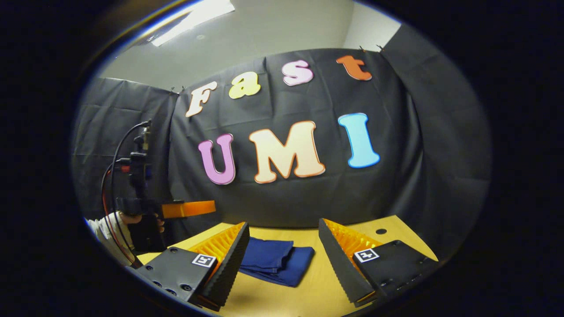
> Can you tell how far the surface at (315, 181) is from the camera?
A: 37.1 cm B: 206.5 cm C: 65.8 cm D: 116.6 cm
C
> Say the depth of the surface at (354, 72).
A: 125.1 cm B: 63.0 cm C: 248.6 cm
B
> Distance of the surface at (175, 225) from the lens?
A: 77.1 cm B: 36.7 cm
A
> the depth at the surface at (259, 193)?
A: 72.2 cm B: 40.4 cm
A
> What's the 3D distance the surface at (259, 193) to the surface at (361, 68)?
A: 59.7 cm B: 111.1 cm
B
